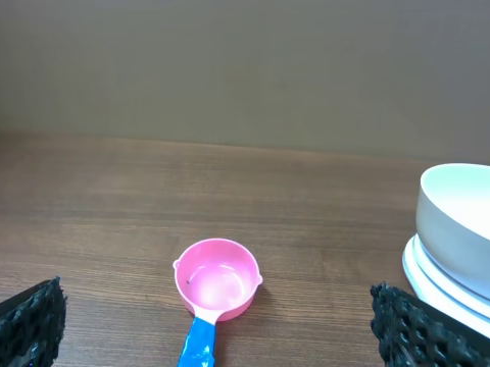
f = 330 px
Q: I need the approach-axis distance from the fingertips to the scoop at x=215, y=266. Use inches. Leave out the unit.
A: 7.4
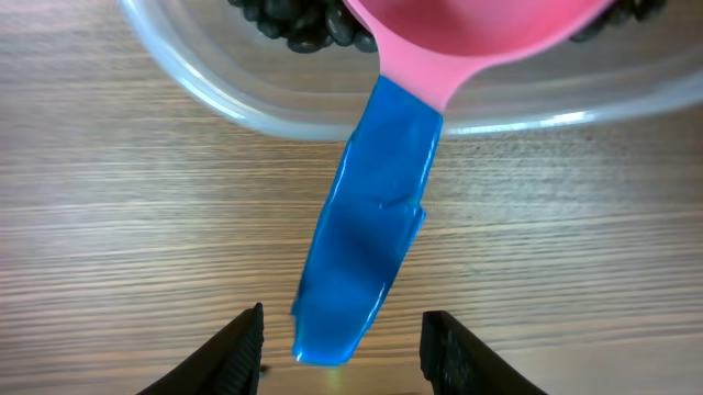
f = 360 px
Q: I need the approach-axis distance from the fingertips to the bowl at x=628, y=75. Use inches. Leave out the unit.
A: 3.9
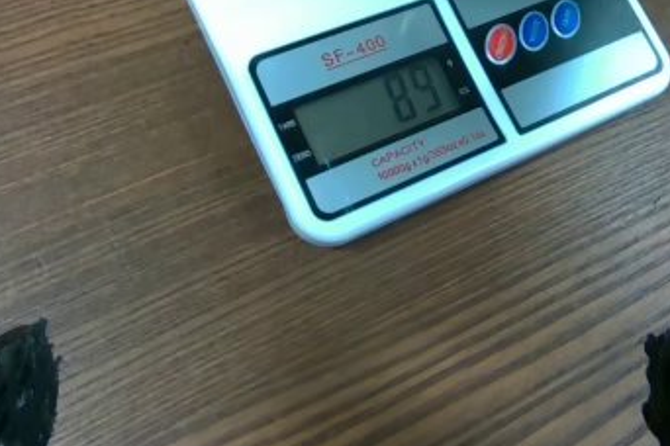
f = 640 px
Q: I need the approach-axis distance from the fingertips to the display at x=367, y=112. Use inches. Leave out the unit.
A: 4.5
